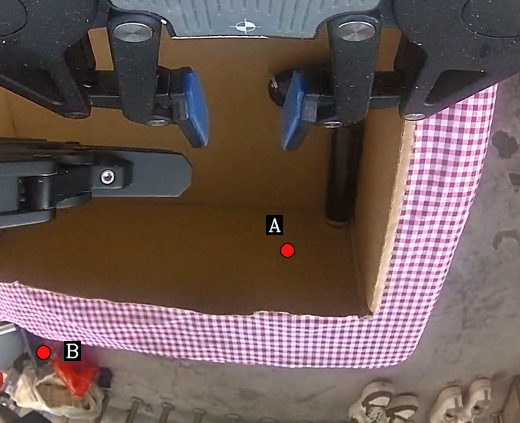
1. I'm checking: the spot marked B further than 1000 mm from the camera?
no
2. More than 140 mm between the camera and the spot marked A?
yes
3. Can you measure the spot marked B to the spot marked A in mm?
about 807 mm
